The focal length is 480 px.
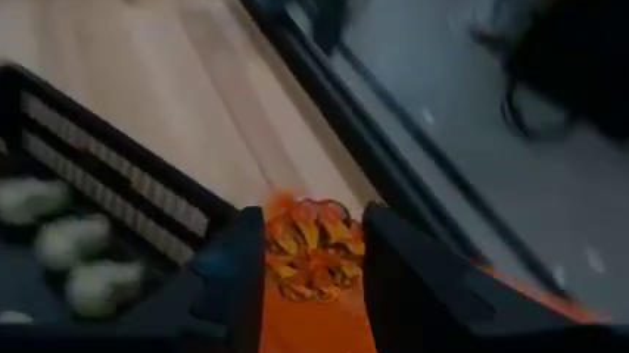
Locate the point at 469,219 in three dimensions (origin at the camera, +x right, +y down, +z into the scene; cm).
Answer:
(48.7, 13.6, 160.2)

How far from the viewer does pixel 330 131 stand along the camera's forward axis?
345mm

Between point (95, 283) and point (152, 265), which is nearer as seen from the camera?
point (95, 283)

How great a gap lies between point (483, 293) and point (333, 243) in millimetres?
44

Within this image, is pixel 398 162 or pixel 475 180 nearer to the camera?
pixel 398 162

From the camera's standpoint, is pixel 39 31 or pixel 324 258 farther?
pixel 39 31

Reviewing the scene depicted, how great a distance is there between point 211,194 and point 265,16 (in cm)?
24.4

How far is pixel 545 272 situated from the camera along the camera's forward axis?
1537 millimetres

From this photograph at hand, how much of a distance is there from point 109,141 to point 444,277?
184mm

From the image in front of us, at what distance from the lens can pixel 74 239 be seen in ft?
0.684

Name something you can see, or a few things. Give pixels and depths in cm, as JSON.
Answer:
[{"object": "small orange trinket", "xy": [311, 244], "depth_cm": 11.0}]

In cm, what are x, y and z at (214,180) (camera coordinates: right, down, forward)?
(-6.0, 0.2, 28.3)

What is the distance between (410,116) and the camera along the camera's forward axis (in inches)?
75.99

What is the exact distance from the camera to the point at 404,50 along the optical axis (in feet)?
7.604

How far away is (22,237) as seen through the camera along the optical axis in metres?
0.219

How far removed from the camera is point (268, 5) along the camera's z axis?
0.398 metres

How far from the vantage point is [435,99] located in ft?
6.786

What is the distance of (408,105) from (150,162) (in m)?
1.861
